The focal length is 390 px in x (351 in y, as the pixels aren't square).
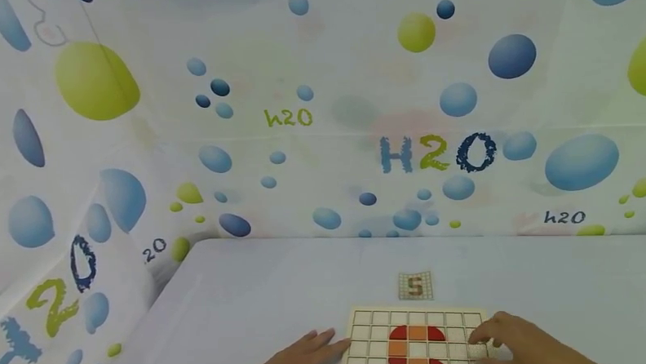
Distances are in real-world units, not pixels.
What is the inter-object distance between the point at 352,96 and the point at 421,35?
0.475 feet

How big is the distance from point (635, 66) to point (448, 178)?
0.34 m

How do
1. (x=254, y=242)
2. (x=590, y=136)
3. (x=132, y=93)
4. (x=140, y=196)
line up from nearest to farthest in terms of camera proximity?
(x=590, y=136)
(x=132, y=93)
(x=140, y=196)
(x=254, y=242)

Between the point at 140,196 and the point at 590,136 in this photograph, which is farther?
the point at 140,196

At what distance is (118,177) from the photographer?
2.309 ft

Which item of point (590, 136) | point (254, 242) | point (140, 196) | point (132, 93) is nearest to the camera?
point (590, 136)

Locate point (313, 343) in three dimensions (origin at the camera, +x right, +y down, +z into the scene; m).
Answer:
(-0.012, 0.256, 0.564)

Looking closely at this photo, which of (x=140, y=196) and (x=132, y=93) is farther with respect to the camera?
(x=140, y=196)

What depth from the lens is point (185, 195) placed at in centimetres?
81.0

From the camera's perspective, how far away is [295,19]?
1.816 feet

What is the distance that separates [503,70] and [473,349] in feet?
1.50

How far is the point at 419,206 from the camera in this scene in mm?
730

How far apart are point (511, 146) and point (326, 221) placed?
0.38 m

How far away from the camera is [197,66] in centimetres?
62.2

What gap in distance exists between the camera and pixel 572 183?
25.55 inches

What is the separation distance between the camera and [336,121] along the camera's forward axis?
65.0 cm

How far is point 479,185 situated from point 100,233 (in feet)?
1.98

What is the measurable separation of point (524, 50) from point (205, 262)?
27.30 inches

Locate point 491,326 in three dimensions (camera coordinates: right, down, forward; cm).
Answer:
(20.8, 19.9, 45.6)

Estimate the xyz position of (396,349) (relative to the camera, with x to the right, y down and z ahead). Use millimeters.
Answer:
(107, 272, 560)

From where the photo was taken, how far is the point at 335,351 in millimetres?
560

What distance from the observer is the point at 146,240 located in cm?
78.4
